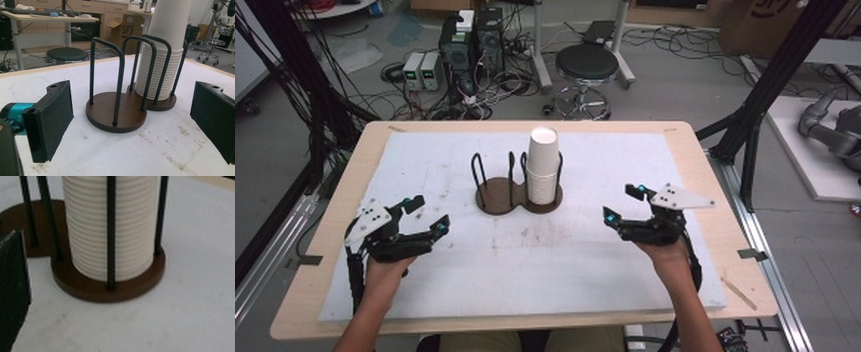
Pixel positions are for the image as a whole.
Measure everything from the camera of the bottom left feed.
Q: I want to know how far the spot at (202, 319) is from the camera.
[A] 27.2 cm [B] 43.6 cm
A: [A] 27.2 cm
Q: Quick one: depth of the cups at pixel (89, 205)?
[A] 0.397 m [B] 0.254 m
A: [B] 0.254 m
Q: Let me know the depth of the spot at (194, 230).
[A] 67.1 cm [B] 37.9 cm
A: [B] 37.9 cm
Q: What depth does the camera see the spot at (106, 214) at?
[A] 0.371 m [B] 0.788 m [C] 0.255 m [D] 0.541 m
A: [C] 0.255 m
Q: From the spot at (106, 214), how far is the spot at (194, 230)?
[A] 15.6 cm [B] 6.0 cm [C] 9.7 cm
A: [A] 15.6 cm
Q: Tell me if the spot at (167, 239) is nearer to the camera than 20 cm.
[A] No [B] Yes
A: [A] No
